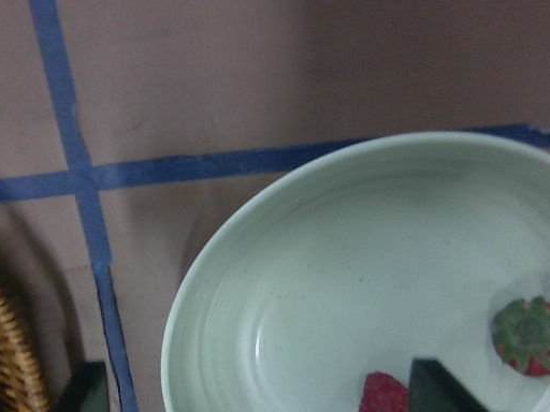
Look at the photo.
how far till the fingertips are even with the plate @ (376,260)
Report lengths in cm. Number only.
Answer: 5.1
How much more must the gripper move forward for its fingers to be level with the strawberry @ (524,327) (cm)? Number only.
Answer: 5.0
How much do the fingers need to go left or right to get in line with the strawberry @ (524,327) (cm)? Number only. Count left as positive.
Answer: -11.2
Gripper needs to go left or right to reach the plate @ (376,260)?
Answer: right
